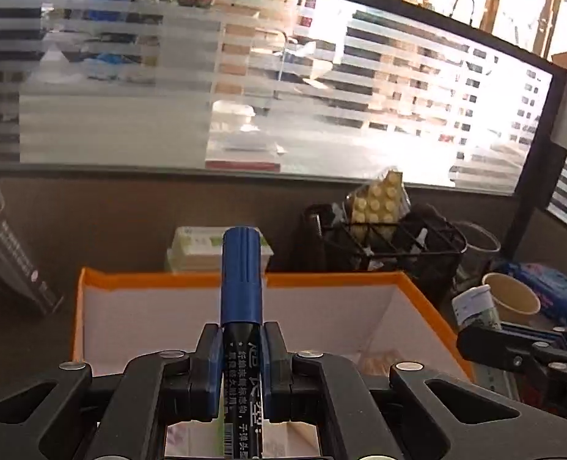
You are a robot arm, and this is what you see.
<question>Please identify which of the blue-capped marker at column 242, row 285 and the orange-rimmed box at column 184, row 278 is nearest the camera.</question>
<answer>the blue-capped marker</answer>
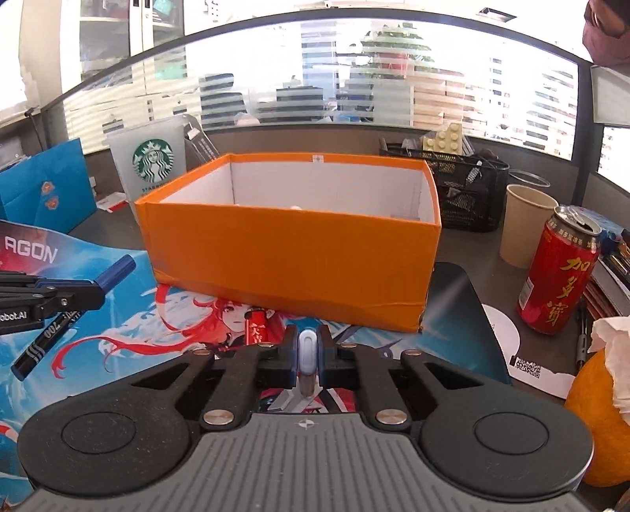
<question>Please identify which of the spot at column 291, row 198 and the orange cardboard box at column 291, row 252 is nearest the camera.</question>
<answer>the orange cardboard box at column 291, row 252</answer>
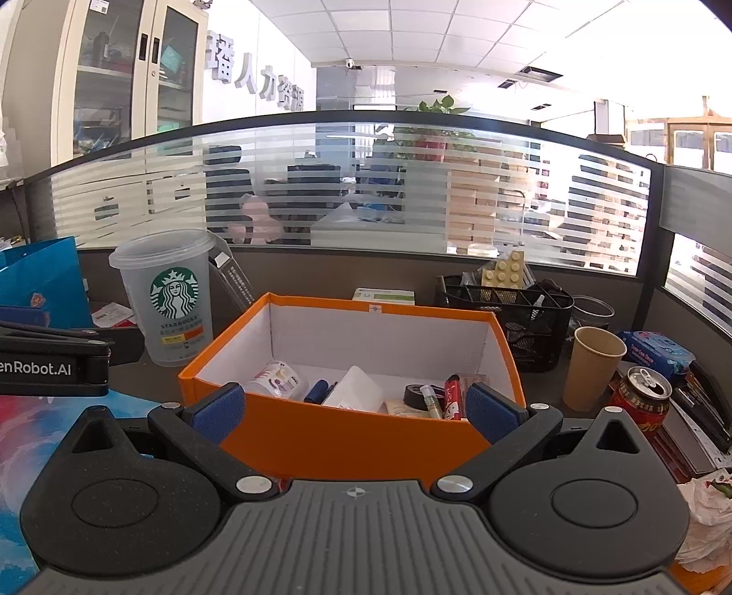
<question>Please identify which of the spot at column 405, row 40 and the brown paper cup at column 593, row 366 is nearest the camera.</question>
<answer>the brown paper cup at column 593, row 366</answer>
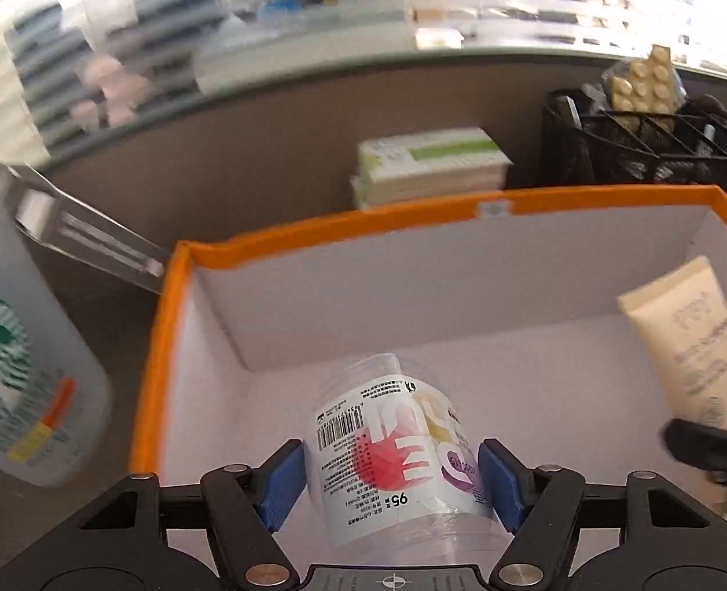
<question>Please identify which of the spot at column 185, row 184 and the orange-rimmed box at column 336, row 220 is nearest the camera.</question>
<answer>the orange-rimmed box at column 336, row 220</answer>
